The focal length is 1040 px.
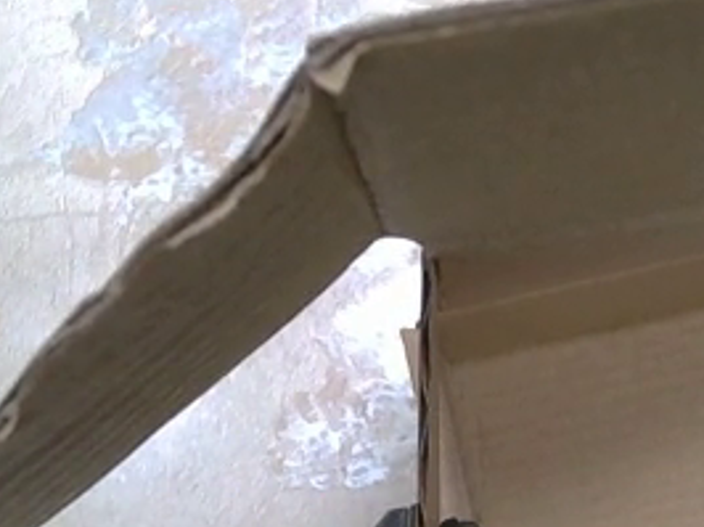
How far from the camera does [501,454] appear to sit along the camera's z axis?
222mm

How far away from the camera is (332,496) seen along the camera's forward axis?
0.23 m

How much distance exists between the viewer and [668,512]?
0.22m

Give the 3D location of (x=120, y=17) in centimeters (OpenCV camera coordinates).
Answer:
(-5.1, -5.5, 24.8)

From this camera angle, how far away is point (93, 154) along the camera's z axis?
243 millimetres

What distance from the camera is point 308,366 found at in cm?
23.1

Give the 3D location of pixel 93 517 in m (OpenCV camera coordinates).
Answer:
(-0.056, 0.056, 0.230)

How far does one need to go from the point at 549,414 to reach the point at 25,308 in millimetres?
118

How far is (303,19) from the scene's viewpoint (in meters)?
0.24

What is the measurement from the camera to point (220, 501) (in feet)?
0.75

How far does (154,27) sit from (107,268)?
5.6 cm

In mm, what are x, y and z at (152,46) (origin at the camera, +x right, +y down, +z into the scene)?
(-44, -48, 246)

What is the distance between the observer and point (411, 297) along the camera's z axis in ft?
0.76

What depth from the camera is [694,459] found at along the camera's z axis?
0.22m
